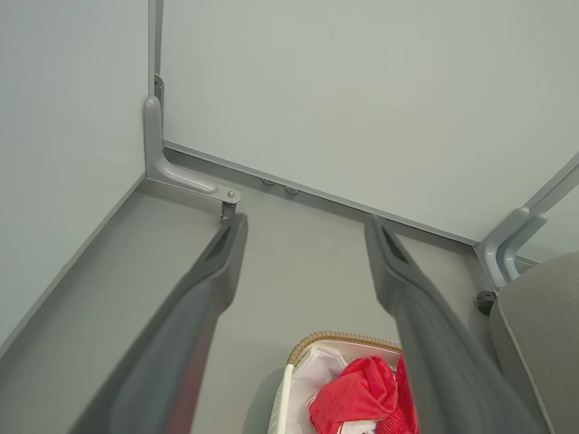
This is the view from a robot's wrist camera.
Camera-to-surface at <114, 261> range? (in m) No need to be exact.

0.57

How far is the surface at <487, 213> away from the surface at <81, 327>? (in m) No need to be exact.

0.95

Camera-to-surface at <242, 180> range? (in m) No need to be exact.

0.84

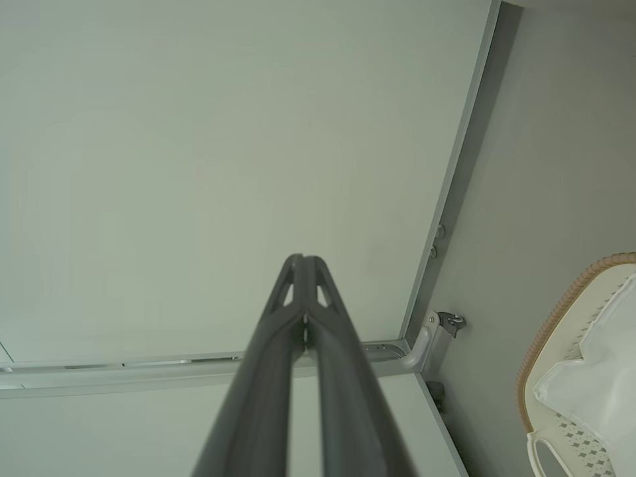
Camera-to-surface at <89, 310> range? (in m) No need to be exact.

0.79

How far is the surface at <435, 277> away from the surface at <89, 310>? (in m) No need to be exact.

0.95

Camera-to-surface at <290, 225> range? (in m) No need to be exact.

0.76

